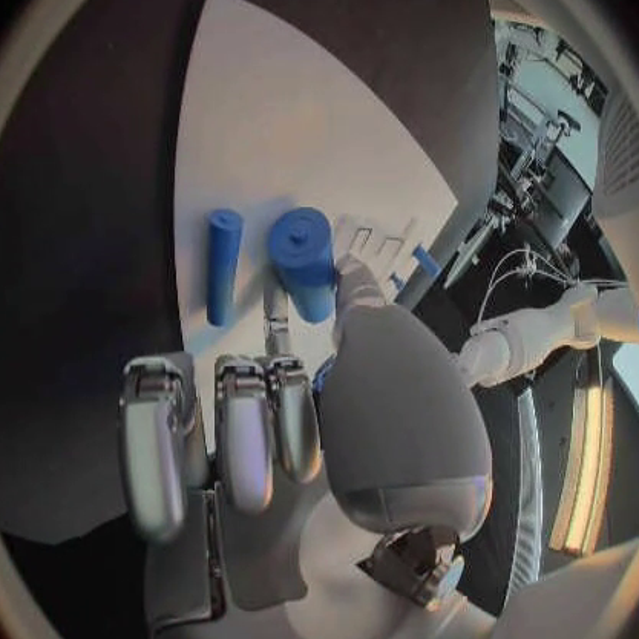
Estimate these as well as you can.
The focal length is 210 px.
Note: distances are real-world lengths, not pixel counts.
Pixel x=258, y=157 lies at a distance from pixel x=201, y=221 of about 0.034 metres.
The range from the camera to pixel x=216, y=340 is 0.136 metres.
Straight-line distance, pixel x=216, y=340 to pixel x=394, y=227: 0.186 metres.
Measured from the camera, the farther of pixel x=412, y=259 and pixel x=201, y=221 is pixel x=412, y=259.
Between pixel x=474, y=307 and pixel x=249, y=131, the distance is 2.419 metres.
